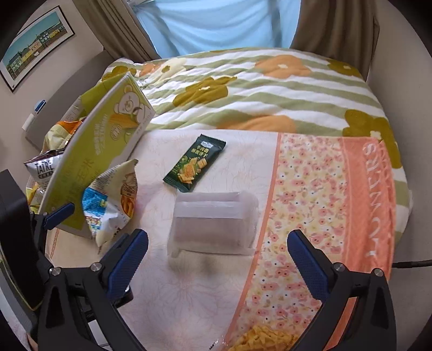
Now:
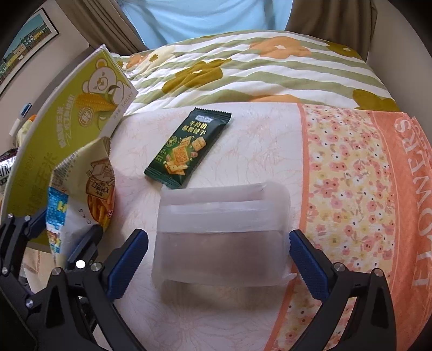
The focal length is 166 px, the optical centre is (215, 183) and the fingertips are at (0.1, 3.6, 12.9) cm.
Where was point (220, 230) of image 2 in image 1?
[210, 216]
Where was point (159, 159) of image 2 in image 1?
[174, 171]
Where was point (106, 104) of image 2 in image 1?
[131, 122]
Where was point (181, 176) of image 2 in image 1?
[189, 184]
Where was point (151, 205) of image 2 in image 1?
[168, 202]
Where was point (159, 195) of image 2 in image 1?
[174, 196]
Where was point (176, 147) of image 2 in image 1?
[186, 164]
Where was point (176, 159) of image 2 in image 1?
[186, 173]
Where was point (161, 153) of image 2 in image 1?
[176, 167]
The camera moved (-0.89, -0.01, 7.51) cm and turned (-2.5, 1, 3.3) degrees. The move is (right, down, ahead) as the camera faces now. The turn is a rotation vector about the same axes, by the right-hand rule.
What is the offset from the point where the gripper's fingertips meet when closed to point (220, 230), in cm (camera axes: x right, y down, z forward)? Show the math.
In image 1: (210, 216)
Lens distortion: small
Corrected for the turn = (210, 216) rotated by (2.5, -1, -3.3) degrees = (209, 209)
Parallax in y = 209 - 230 = -21 px
Pixels from centre = 209 - 183 = 26 px
Depth = (focal length · move down - pixels from centre · move ahead) / parallax = (166 · (-0.01) - 26 · 7.51) / (-21) = (-1.66 - 195.26) / (-21) = -196.92 / (-21) = 9.4 cm
Right of the camera = (x - centre x) · depth / focal length = (220 - 215) · 9.4 / 166 = 0.3 cm
Down from the camera = (y - centre y) · depth / focal length = (230 - 183) · 9.4 / 166 = 2.7 cm
From the fingertips = (right, down, depth) - fingertips = (0.3, 2.7, 9.4) - (0.1, 3.6, 12.9) = (0.2, -0.9, -3.5) cm
Between the fingers? no
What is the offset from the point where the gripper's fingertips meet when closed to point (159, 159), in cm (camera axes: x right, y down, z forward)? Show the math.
In image 1: (174, 171)
Lens distortion: too large to triangulate
Depth by eye ≈ 15.7 cm
Right of the camera ≈ -5.6 cm
Down from the camera ≈ -2.4 cm
From the fingertips = (right, down, depth) - fingertips = (-5.6, -2.4, 15.7) - (0.1, 3.6, 12.9) = (-5.7, -6.0, 2.8) cm
Between the fingers? no
